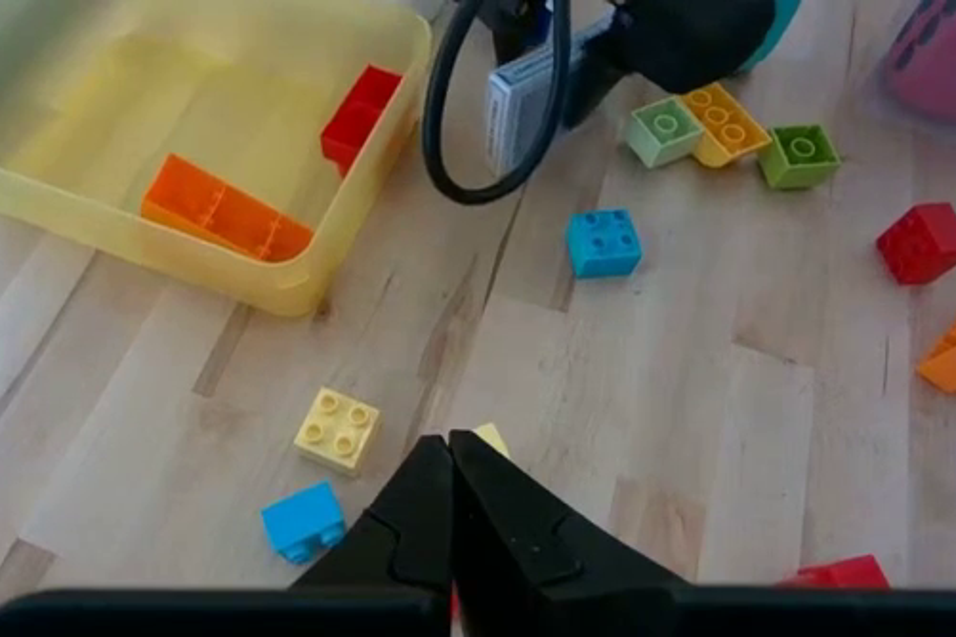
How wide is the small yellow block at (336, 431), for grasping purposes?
Looks like 0.033 m.
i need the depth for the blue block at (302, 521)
About 0.264 m from the camera.
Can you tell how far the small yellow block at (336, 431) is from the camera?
Close to 0.294 m.
